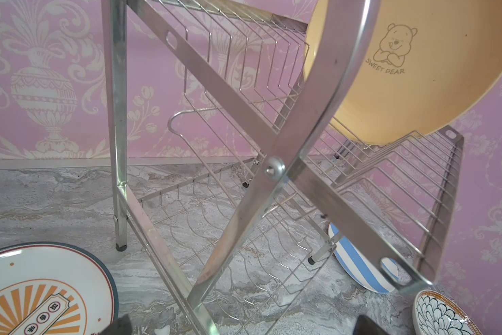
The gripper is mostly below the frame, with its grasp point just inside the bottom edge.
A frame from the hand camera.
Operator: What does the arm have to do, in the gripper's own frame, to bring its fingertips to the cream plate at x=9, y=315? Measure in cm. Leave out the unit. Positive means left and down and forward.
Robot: 27.9, 15.4, 12.3
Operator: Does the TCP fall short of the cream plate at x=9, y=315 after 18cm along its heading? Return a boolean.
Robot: false
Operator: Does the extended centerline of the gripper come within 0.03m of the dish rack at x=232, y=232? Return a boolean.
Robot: true
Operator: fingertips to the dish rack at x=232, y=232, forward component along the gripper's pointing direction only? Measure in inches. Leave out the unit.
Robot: 1.9
